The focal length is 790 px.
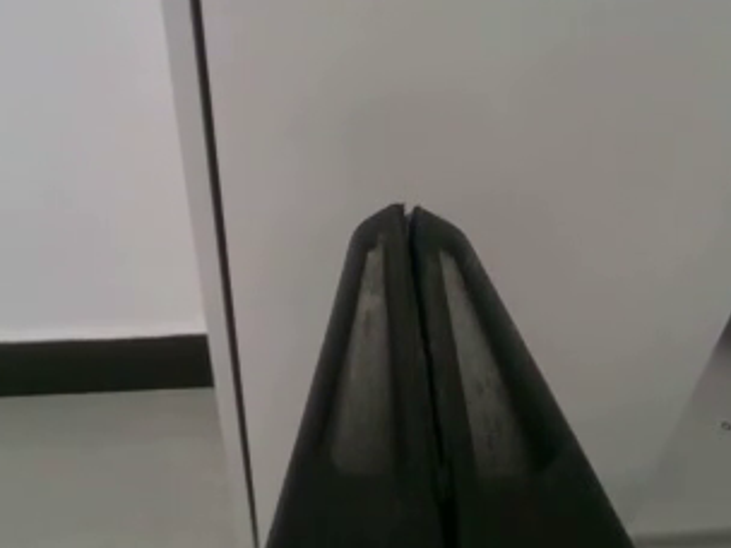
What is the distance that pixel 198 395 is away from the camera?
0.85m

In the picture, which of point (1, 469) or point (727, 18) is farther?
point (1, 469)

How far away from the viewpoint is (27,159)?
66.1 centimetres

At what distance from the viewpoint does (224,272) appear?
358mm

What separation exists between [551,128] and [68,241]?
527mm

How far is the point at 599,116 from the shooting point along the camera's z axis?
33.0cm

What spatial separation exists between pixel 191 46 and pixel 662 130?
0.20 m

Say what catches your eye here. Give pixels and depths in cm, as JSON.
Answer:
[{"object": "closed door", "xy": [542, 66], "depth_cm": 31.0}]

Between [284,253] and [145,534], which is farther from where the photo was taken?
[145,534]

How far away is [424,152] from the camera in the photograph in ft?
1.08

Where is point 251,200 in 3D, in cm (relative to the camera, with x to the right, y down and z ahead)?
(-4.8, -3.1, 33.3)

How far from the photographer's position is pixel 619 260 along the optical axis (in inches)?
15.31

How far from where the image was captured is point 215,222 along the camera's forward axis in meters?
0.33

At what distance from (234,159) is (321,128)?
1.47 inches

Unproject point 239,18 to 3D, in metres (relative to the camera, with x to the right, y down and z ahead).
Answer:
(-0.045, -0.091, 0.279)

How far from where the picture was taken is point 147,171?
26.80 inches

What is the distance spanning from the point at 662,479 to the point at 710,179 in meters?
0.35

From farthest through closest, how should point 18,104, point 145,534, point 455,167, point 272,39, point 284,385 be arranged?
point 145,534 → point 18,104 → point 284,385 → point 455,167 → point 272,39
